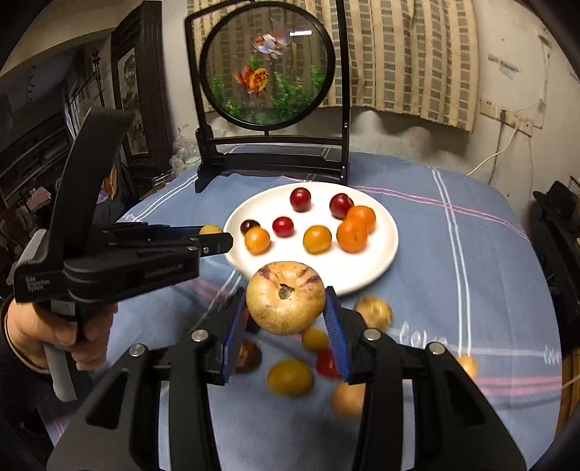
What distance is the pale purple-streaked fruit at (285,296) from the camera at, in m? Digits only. 0.102
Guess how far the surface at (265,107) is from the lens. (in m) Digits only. 0.409
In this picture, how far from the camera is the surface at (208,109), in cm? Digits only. 112.1
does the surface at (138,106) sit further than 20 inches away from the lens yes
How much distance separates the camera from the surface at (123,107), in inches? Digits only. 46.5
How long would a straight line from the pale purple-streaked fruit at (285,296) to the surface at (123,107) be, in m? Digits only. 1.985
